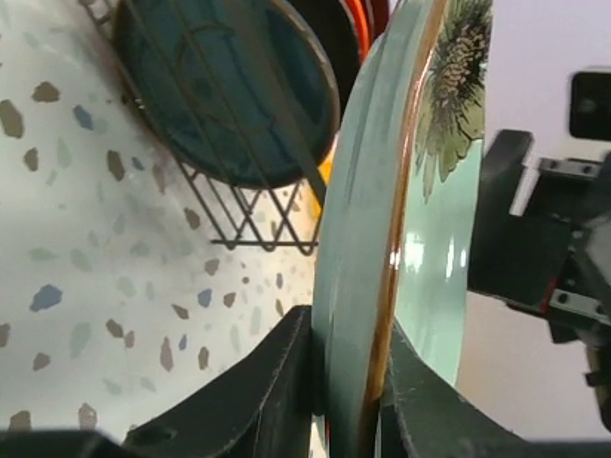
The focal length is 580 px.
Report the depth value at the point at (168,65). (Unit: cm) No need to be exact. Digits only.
34
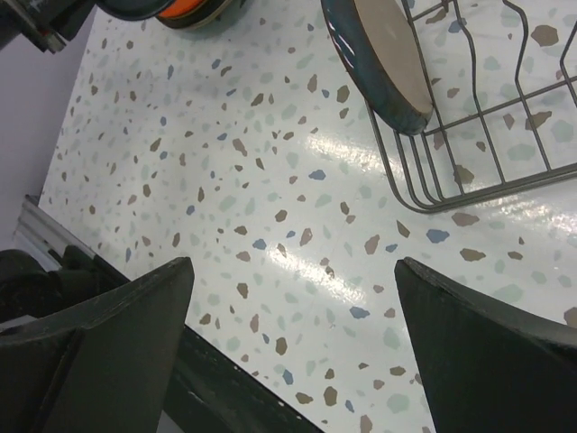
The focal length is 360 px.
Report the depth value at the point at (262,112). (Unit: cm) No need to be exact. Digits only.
42
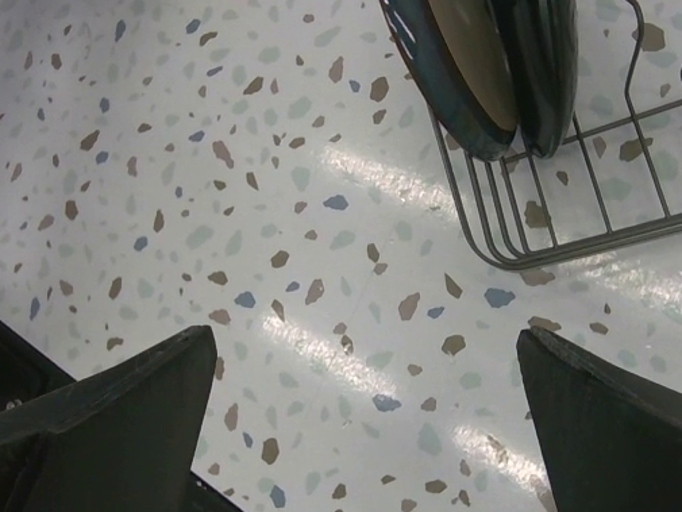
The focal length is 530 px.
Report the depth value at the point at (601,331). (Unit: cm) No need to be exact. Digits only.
30
